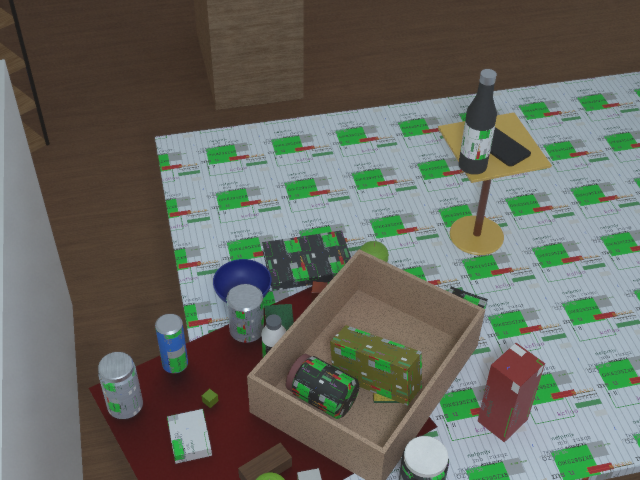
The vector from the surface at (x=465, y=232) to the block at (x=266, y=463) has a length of 0.77 m.
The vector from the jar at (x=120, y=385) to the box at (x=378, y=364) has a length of 0.49 m.
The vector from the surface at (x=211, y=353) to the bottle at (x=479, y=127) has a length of 0.72 m.
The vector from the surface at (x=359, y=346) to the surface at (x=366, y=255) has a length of 0.24 m.
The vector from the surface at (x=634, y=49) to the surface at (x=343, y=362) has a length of 2.56 m.
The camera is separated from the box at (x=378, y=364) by 1.77 m.
